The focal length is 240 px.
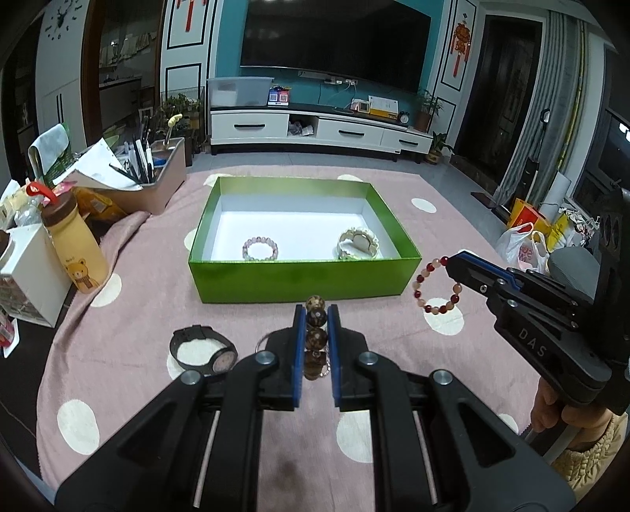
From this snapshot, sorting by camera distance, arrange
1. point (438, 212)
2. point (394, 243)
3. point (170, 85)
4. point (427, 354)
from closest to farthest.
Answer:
point (427, 354) → point (394, 243) → point (438, 212) → point (170, 85)

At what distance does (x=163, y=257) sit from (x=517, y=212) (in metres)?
1.776

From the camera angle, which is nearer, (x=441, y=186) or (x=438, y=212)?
(x=438, y=212)

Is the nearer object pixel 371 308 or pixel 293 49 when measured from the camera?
pixel 371 308

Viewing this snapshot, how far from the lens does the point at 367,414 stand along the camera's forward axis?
0.659ft

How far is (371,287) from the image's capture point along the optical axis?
0.993 ft

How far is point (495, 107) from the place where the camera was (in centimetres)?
204.9

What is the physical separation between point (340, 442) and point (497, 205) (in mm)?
2481

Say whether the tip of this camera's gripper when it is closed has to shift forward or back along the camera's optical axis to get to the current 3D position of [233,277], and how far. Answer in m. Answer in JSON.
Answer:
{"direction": "forward", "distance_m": 0.119}

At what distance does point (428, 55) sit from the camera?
5.352 feet

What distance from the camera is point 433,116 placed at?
6.948 ft

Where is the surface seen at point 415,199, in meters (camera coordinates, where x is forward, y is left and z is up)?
(0.578, -0.258, 0.128)

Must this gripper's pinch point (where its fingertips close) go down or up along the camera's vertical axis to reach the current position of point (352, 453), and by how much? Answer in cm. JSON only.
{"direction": "down", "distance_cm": 15.9}

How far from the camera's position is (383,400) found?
0.054 meters

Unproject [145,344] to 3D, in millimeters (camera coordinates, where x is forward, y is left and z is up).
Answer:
(213, 196, -110)

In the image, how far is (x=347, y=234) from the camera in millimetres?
378

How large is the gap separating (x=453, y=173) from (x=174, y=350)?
9.366 feet

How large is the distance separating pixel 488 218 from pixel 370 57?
5.630 feet

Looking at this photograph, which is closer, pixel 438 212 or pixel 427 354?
pixel 427 354

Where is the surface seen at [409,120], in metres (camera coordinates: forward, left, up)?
(2.110, -0.971, 1.330)

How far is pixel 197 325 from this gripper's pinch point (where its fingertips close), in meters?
0.167

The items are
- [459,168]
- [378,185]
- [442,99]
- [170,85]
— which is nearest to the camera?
[378,185]

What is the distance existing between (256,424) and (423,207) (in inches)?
23.58

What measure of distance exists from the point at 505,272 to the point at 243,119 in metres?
1.852

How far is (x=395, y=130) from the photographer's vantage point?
1904 millimetres

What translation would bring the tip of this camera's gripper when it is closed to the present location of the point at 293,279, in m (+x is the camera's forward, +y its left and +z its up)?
(0.136, 0.024, 0.001)

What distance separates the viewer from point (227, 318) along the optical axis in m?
0.266
